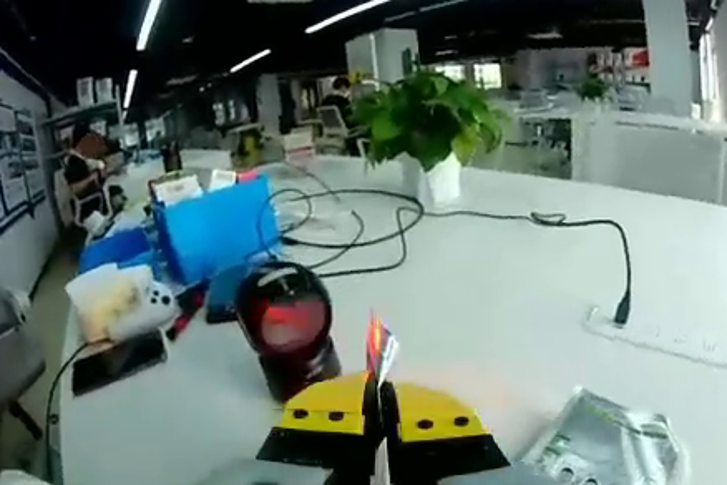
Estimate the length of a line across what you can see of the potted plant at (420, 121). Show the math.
True size ≈ 24.3 cm
Edges: (382, 90), (468, 160)
Size in the image = √((468 - 382)² + (160 - 90)²) = 111 px
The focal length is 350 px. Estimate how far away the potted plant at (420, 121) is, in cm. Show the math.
Depth = focal length · true size / size in the image = 350 · 24.3 / 111 = 76.6 cm
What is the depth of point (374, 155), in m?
0.769
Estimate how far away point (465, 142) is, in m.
0.728
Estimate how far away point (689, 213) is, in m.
0.581
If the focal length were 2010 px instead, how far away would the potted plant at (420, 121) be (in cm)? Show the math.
Depth = focal length · true size / size in the image = 2010 · 24.3 / 111 = 440.0 cm
